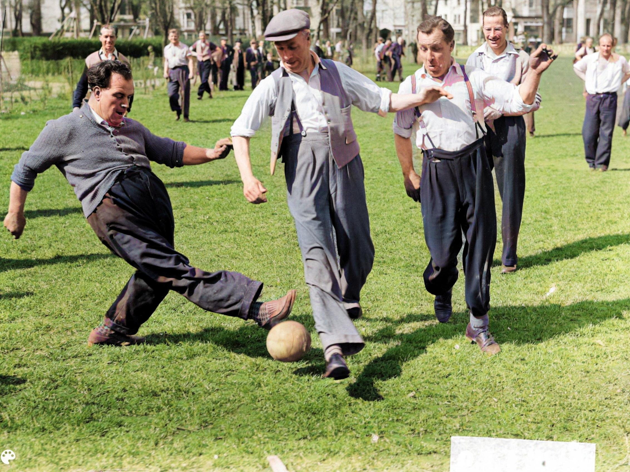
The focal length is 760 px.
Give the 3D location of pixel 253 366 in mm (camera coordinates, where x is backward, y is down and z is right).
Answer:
(-4538, 774, -365)

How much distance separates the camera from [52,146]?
171 inches

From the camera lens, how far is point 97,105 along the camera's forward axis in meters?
4.40

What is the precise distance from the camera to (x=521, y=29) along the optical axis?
524 cm

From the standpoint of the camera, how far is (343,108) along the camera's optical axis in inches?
169

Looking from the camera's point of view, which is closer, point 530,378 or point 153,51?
point 530,378

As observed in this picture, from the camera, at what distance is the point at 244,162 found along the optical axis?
13.6 feet

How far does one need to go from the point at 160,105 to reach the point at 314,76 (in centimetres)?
417

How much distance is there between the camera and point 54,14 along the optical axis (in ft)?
16.5

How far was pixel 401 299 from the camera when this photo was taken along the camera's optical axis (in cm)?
554

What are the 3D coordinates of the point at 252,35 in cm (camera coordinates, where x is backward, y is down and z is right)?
(-714, -188, -59)

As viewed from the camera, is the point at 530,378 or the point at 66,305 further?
the point at 66,305

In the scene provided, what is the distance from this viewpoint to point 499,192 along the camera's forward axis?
18.1 feet

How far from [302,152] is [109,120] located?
3.76 feet

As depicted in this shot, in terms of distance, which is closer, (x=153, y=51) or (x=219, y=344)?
(x=219, y=344)

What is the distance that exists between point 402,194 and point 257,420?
3737 millimetres

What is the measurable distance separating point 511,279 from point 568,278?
18.1 inches

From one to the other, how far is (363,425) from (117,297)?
74.1 inches

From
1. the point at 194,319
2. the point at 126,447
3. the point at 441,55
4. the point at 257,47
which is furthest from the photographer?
the point at 257,47

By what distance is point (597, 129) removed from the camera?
1072cm

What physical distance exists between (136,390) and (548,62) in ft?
9.49

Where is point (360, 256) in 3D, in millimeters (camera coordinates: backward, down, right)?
(-4551, 124, 272)

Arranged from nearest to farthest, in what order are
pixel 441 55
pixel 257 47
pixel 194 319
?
pixel 441 55 < pixel 194 319 < pixel 257 47
